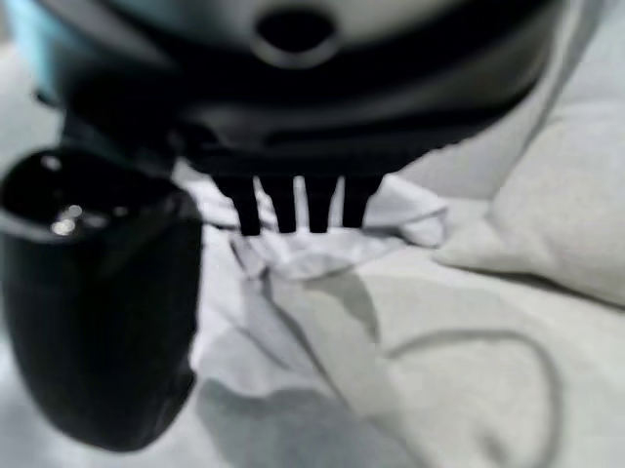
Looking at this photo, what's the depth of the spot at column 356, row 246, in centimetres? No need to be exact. approximately 27 centimetres
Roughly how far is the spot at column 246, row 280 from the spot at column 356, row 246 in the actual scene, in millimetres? approximately 102 millimetres
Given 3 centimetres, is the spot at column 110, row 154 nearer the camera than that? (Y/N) N
